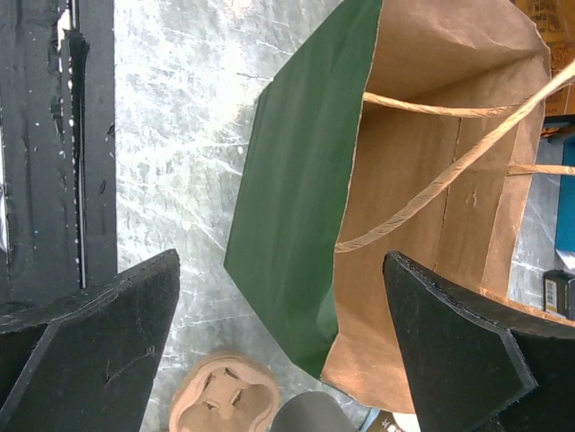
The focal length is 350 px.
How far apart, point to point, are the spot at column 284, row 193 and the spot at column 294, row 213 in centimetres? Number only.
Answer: 3
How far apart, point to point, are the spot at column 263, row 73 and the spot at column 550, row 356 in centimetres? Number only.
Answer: 42
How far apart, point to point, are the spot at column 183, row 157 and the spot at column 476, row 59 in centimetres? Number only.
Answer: 30
